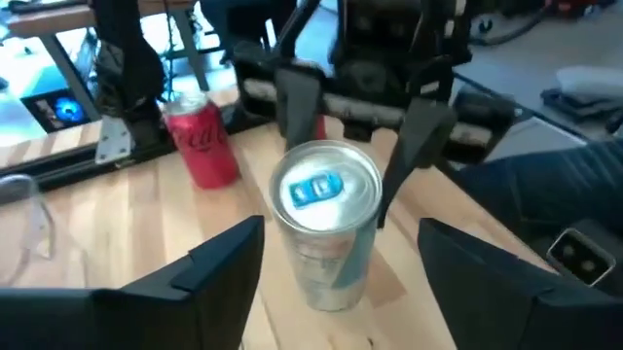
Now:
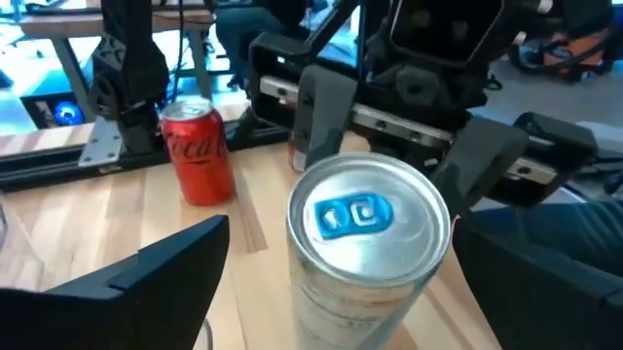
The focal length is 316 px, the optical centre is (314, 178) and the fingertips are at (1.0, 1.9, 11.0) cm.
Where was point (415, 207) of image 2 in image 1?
[359, 177]
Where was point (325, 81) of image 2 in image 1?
[293, 81]
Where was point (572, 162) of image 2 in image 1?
[502, 126]
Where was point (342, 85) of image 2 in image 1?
[307, 83]
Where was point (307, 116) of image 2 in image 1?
[283, 111]
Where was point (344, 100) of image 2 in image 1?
[311, 96]
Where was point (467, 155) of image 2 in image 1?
[411, 131]
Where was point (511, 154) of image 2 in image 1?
[446, 128]
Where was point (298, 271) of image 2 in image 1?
[285, 235]
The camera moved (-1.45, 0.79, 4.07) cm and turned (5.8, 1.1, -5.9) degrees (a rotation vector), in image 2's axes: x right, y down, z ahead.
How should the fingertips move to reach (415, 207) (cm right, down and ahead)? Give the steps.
Match in image 1: (359, 177)
Lens distortion: small
Without the rotation = (359, 177) rotated by (-5.8, -1.1, 5.9) degrees = (351, 213)
Shift in x = 351 − 415 = -64 px
Pixels from centre = 351 − 314 = 37 px
Depth = (focal length × move right − pixels from centre × move ahead) ÷ shift = (316 × (-1.45) − 37 × 4.07) ÷ (-64) = (-458.2 − 150.59) ÷ (-64) = -608.79 ÷ (-64) = 9.5 cm
Right of the camera = (x − centre x) × depth ÷ focal length = (415 − 314) × 9.5 ÷ 316 = 3.0 cm
Down from the camera = (y − centre y) × depth ÷ focal length = (207 − 178) × 9.5 ÷ 316 = 0.9 cm
Offset = (right, down, depth) − fingertips = (3.0, 0.9, 9.5) − (1.0, 1.9, 11.0) = (2.0, -1.0, -1.5) cm
Between the fingers? maybe
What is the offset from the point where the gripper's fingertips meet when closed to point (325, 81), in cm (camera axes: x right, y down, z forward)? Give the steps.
Match in image 1: (293, 81)
Lens distortion: small
Without the rotation = (293, 81) rotated by (-5.8, -1.1, 5.9) degrees = (296, 113)
Shift in y = 113 − 81 = 32 px
Pixels from centre = 113 − 178 = -65 px
Depth = (focal length × move down − pixels from centre × move ahead) ÷ shift = (316 × 0.79 − (-65) × 4.07) ÷ 32 = (249.64 − (-264.55)) ÷ 32 = 514.19 ÷ 32 = 16.1 cm
Right of the camera = (x − centre x) × depth ÷ focal length = (325 − 314) × 16.1 ÷ 316 = 0.6 cm
Down from the camera = (y − centre y) × depth ÷ focal length = (81 − 178) × 16.1 ÷ 316 = -4.9 cm
Offset = (right, down, depth) − fingertips = (0.6, -4.9, 16.1) − (1.0, 1.9, 11.0) = (-0.4, -6.8, 5.1) cm
Between the fingers? no
